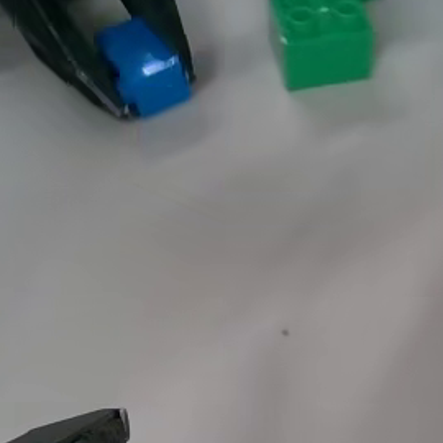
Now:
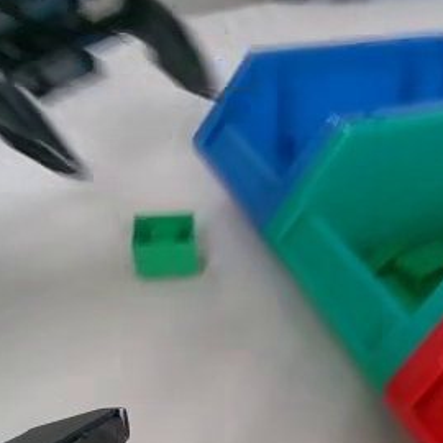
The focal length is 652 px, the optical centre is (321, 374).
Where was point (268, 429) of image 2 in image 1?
out of view
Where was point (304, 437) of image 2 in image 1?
out of view
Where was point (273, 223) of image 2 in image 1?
out of view
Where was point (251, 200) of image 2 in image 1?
out of view
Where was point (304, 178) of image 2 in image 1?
out of view
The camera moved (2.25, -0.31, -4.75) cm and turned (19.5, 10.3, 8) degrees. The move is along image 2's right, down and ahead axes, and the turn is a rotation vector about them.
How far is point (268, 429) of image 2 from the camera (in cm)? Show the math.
In image 1: out of view, so can't triangulate
Depth ≈ 26.1 cm
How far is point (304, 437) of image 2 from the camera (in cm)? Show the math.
In image 1: out of view, so can't triangulate
Depth ≈ 25.8 cm
